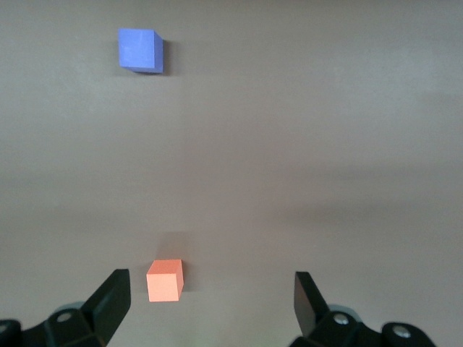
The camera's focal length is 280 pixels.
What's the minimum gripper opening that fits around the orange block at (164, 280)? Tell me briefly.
Approximately 7.9 centimeters.
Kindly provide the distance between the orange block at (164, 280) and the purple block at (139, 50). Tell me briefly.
Around 43.1 centimeters, point to point.
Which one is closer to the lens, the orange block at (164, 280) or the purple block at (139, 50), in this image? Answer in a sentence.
The purple block is closest.
